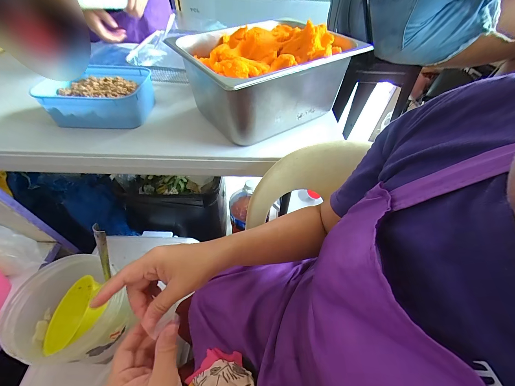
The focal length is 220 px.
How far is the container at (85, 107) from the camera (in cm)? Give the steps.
Edge pixels: (29, 93), (155, 97)
True size ~ 27.4 cm
Apparent size = sqrt((155 - 29)**2 + (97 - 93)**2) = 126 px
Depth = focal length * true size / apparent size = 220 * 27.4 / 126 = 47.8 cm
